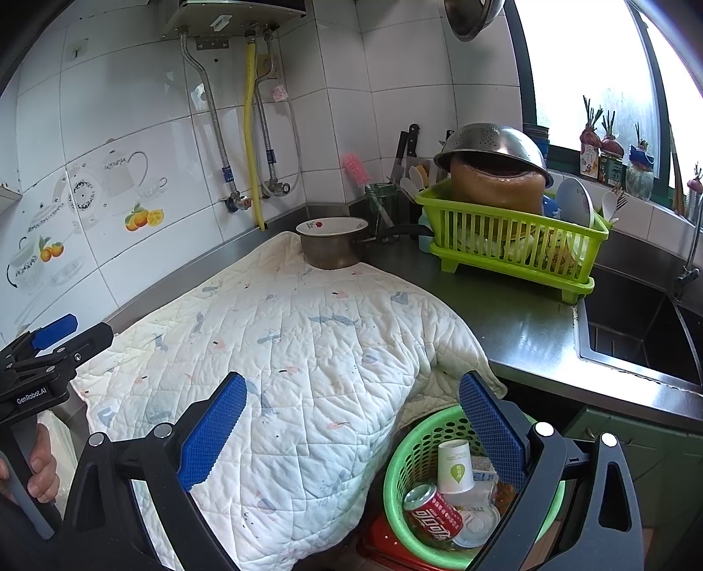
What's the 3D distance the green waste basket at x=409, y=457 to the white paper cup at x=455, y=468? In inches, please. Tell me briefly.
Looks like 3.3 inches.
Looking from the camera, how much further away is the spot at pixel x=478, y=295 than the red drink can at x=433, y=516? In inches, please. Tell me briefly.
8.5 inches.
Determine whether the spot at pixel x=273, y=173 is positioned farther from the camera than the green waste basket at x=409, y=457.
yes
